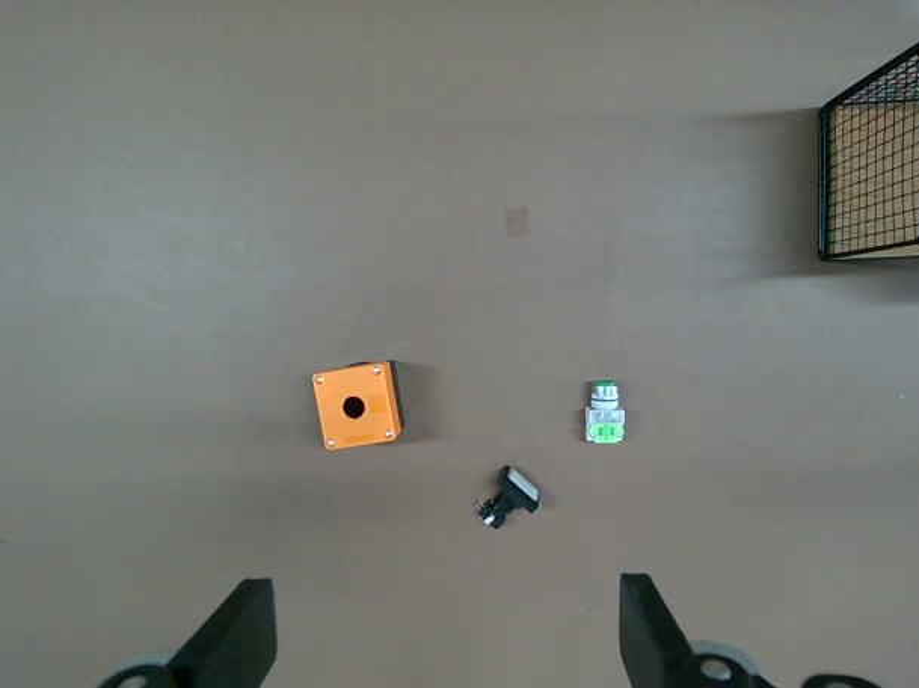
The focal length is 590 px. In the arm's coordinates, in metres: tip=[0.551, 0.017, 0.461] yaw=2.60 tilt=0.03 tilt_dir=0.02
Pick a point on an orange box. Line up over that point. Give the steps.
Orange box: pixel (356, 399)
Where the gripper would land: (491, 380)
Error right in the image ≈ -0.132 m
Error up in the image ≈ -0.010 m
Image right, in the arm's axes = (cos(yaw), sin(yaw)) = (cos(2.60), sin(2.60)) = (-0.857, 0.516)
Image up, in the arm's axes = (-sin(yaw), cos(yaw)) = (-0.516, -0.857)
Move = error right * image right + error up * image up = -0.132 * (-0.857, 0.516) + (-0.010) * (-0.516, -0.857) = (0.118, -0.060) m
Goal = tip + move = (0.551, 0.017) + (0.118, -0.060) = (0.669, -0.043) m
Length of the move = sqrt(0.118^2 + (-0.060)^2) = 0.132 m
Lined up to begin with (within 0.02 m)? 0.132 >= 0.02, so no
